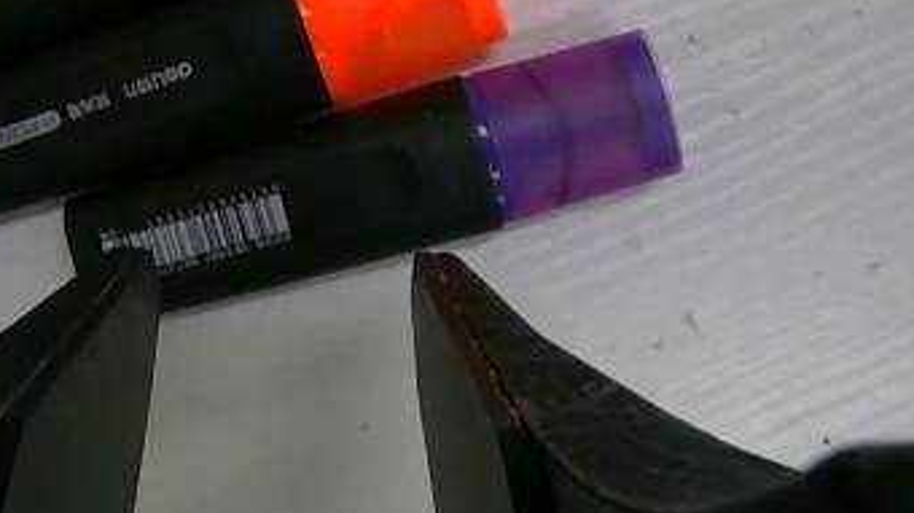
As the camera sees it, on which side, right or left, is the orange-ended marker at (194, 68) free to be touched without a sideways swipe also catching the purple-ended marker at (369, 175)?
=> left
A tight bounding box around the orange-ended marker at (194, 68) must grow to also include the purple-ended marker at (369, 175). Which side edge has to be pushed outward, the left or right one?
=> right
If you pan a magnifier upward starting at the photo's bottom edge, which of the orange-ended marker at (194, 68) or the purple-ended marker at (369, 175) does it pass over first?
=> the purple-ended marker
